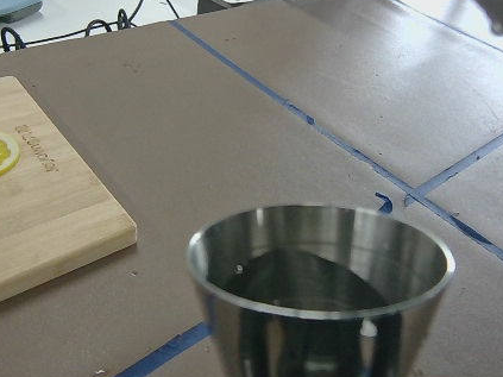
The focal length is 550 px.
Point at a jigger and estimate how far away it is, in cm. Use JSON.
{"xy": [321, 296], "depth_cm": 16.5}
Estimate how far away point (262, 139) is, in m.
0.539
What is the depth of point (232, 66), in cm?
65.4
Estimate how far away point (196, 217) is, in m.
0.437
